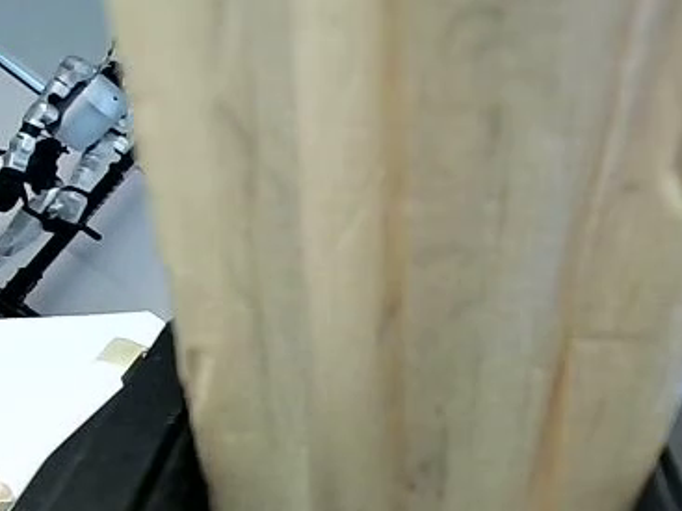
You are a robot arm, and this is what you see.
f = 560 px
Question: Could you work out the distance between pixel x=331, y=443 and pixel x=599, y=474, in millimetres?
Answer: I get 29 millimetres.

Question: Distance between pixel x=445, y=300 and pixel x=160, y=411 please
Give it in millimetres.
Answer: The distance is about 36 millimetres.

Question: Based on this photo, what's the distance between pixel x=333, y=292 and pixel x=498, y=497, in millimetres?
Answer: It comes to 29 millimetres.

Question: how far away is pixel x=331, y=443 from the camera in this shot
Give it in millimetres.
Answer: Roughly 60 millimetres from the viewpoint.

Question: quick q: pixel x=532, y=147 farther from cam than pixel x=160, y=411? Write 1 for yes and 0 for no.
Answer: 0

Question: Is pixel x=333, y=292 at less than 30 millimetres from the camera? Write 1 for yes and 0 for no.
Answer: 0

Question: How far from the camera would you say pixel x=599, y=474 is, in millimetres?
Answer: Its depth is about 57 millimetres.

